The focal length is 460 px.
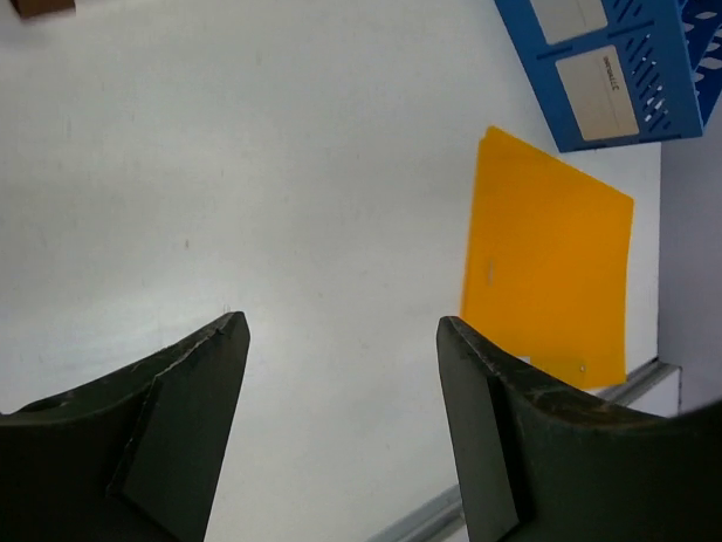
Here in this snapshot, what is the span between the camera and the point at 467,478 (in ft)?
0.362

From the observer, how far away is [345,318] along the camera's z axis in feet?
1.066

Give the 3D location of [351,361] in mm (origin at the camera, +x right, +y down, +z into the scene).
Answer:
(-7, 65, 331)

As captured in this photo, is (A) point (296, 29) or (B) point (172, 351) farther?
(A) point (296, 29)

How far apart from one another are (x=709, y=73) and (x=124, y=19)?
0.486 metres

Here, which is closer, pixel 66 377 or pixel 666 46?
pixel 66 377

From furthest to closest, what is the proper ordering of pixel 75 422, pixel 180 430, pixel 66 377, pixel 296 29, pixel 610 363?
pixel 610 363 > pixel 296 29 > pixel 66 377 > pixel 180 430 > pixel 75 422

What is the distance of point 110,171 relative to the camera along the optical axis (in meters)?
0.228

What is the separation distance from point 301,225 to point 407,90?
0.452 ft

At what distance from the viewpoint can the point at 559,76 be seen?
1.373 feet

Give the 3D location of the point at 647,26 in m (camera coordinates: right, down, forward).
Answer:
(0.217, -0.185, 0.347)

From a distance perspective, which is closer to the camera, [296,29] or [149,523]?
[149,523]

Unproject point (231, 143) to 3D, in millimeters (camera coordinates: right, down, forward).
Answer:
(-75, -74, 265)

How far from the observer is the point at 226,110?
0.261 metres

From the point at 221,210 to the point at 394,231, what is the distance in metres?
0.135

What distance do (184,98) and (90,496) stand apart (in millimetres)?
228

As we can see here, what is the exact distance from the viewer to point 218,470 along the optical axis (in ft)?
0.399

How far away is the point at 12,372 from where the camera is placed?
0.684ft

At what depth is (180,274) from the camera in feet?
0.828

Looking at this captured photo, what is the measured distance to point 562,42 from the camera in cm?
39.4

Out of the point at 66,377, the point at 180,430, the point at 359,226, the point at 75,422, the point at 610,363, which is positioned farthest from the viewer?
the point at 610,363

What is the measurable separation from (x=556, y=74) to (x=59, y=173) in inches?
15.86

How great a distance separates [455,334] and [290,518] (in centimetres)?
24.9
